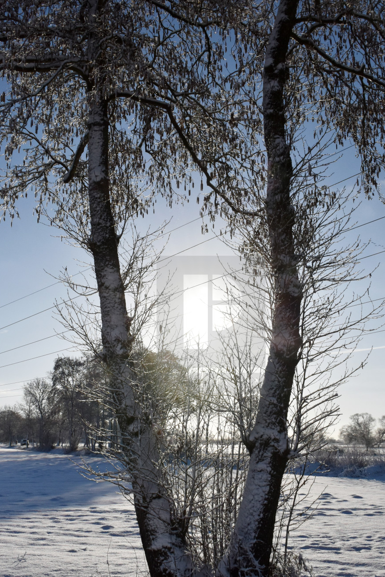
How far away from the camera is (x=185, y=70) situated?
16.1ft

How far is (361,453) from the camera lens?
1612cm

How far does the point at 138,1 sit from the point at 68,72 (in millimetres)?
1189

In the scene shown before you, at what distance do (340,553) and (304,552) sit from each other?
0.41 m

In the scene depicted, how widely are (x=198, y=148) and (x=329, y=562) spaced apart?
4.88 m

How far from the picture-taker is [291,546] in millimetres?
4570

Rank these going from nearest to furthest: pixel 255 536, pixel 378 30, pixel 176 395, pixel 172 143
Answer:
1. pixel 255 536
2. pixel 176 395
3. pixel 378 30
4. pixel 172 143

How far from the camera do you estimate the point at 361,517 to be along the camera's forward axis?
7.15 metres

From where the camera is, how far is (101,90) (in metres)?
4.21

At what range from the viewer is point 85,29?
4406mm

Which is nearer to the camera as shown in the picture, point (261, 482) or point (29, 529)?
point (261, 482)

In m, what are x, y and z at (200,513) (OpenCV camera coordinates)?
(0.07, 1.85, 3.51)

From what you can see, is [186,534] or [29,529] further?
[29,529]

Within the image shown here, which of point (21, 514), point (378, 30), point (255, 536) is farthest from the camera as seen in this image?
point (21, 514)

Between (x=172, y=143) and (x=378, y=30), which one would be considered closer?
(x=378, y=30)

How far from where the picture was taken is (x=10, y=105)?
408 cm

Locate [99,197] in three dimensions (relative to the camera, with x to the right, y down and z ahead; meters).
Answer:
(-0.86, -0.84, 4.11)

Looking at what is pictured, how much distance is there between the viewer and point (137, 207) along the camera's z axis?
542 cm

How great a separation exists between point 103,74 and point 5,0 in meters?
1.21

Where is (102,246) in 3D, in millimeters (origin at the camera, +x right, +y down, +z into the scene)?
(-822, -379, 4038)

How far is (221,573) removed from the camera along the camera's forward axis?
10.5 feet

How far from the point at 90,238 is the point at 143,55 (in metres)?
1.68

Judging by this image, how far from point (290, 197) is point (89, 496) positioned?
31.2ft
